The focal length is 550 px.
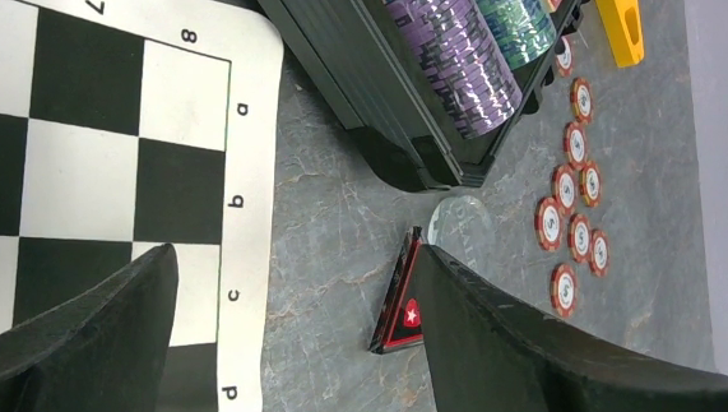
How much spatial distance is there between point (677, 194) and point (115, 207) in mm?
676

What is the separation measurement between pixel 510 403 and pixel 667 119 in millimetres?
679

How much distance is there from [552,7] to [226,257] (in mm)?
209

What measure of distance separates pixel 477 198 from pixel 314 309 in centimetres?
15.1

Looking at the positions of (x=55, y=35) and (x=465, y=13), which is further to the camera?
(x=465, y=13)

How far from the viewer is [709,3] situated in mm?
772

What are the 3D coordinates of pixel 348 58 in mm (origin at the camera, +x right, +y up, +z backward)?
(-6, 58, -215)

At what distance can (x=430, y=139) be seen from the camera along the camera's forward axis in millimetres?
225

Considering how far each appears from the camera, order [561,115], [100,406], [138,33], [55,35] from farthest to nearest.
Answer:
[561,115] > [138,33] > [55,35] > [100,406]

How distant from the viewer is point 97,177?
17.6cm

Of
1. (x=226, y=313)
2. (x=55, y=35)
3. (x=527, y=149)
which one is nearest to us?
(x=55, y=35)

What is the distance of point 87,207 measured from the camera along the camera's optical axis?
0.569ft

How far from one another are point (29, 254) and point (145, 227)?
0.039 m

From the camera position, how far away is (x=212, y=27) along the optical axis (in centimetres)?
21.3

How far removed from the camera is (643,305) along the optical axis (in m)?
0.571

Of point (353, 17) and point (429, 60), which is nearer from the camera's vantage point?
point (353, 17)

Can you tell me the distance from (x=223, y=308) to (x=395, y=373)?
4.46 inches

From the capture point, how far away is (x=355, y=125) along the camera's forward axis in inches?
9.43

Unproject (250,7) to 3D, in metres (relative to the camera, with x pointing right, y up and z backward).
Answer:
(-0.048, 0.085, -0.228)

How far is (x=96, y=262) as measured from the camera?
0.175m

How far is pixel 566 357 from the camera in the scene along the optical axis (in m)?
0.078

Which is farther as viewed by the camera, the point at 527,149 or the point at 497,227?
the point at 527,149

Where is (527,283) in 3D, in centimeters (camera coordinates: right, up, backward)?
(11.1, -5.3, -39.6)
